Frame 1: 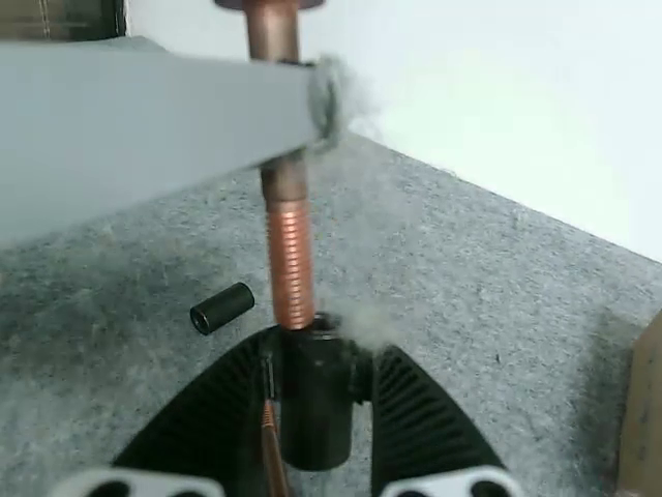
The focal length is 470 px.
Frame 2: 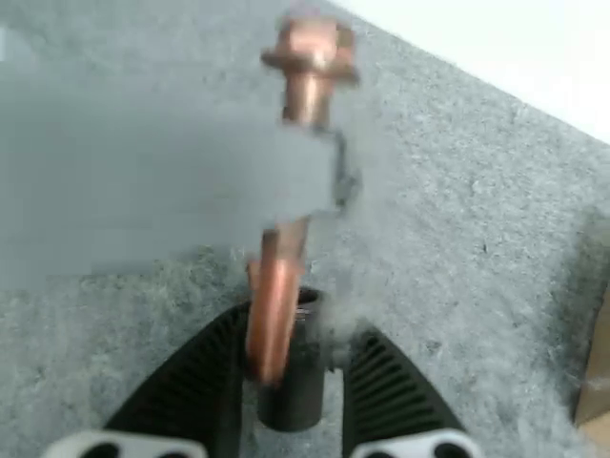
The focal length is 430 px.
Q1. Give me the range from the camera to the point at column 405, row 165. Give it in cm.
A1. roughly 31.2 centimeters

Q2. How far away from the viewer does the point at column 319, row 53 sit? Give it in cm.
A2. roughly 7.9 centimeters

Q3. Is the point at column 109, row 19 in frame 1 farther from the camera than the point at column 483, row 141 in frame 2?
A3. yes

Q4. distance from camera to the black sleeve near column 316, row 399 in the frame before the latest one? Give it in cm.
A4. roughly 11.2 centimeters

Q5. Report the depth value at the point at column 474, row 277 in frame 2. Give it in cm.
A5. roughly 25.2 centimeters

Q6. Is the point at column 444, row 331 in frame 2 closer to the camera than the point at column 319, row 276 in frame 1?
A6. yes

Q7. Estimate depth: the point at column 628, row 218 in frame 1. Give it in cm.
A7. roughly 41.3 centimeters

